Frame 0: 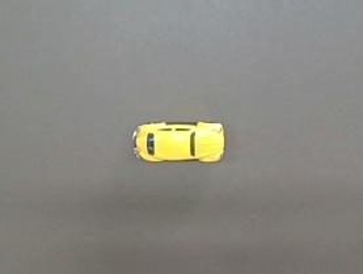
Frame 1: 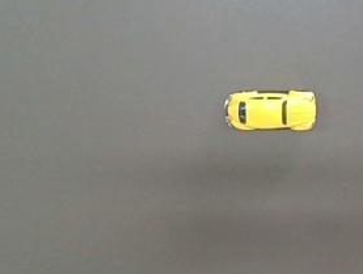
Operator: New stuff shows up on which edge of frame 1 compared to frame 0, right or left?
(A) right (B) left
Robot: B
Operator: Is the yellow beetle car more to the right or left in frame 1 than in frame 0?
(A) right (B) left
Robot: A
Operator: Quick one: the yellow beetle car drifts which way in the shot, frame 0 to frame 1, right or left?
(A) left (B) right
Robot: B
